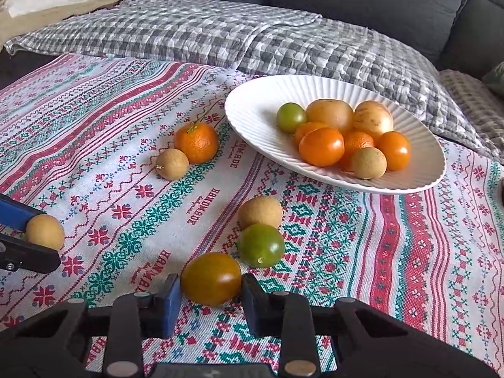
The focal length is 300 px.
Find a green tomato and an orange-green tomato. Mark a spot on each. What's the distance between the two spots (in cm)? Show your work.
Green tomato: pixel (261, 243), depth: about 17.3 cm
Orange-green tomato: pixel (212, 278), depth: about 13.7 cm
Gap across the image: about 3.1 cm
Depth gap = 17.3 - 13.7 = 3.6 cm
Straight-line distance = sqrt(gap across the image^2 + depth gap^2) = sqrt(3.1^2 + 3.6^2) = 4.8 cm
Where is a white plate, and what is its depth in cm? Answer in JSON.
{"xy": [252, 104], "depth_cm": 28.0}
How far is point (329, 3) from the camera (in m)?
0.656
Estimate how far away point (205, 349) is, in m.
0.144
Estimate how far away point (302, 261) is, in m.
0.188
